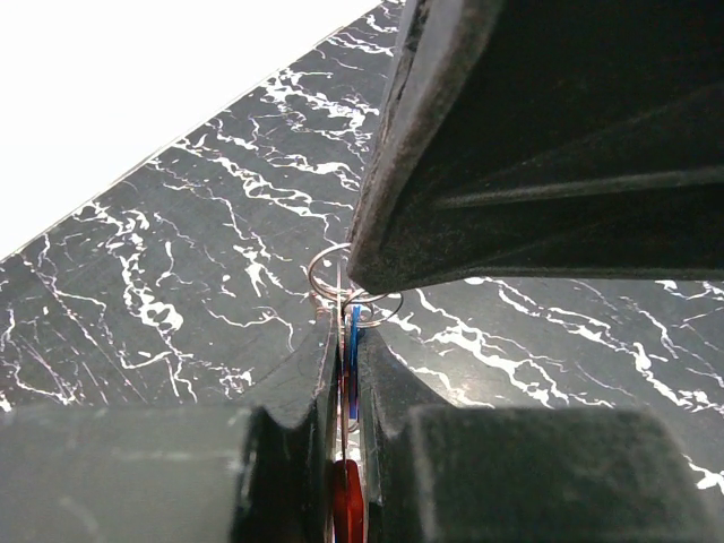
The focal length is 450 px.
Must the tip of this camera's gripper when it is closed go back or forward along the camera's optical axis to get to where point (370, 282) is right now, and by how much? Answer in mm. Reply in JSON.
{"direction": "back", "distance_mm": 51}

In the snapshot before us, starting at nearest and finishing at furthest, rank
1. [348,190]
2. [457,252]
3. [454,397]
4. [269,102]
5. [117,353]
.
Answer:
[457,252]
[454,397]
[117,353]
[348,190]
[269,102]

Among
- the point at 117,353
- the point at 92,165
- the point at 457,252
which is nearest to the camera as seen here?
the point at 457,252

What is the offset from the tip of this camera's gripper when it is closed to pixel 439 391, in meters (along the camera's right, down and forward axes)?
(0.064, 0.066, 0.172)

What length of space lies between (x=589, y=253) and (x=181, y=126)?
1.751 feet

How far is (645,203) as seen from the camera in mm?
71

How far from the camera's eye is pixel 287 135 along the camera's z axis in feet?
1.64

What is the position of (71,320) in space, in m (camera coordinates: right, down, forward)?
(-0.246, 0.040, 0.383)

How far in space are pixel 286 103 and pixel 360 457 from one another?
41.2cm

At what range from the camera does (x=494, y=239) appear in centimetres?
8.3

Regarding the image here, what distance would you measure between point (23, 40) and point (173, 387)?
334 millimetres

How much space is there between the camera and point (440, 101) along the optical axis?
5.2 centimetres

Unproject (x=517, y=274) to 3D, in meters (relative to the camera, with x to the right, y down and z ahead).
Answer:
(0.032, 0.000, 0.087)

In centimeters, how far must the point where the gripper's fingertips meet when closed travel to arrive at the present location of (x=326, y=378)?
5.8

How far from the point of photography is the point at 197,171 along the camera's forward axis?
0.48 metres

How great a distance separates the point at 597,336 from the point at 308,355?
30.1 centimetres

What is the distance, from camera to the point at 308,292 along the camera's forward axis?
14.88 inches

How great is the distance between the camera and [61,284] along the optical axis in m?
0.41

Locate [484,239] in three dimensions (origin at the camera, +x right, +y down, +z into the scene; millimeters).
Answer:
(25, -7, 83)

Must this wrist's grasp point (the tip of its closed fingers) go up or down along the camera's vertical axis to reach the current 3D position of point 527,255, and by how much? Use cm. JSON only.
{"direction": "up", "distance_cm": 2.3}

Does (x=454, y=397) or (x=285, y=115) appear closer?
(x=454, y=397)

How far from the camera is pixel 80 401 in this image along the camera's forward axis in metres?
0.34

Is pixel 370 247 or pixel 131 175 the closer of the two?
pixel 370 247

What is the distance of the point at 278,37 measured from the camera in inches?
22.83

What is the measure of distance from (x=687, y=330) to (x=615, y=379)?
0.07 m

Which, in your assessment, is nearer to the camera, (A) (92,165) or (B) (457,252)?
(B) (457,252)

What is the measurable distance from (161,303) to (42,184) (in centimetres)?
20.0
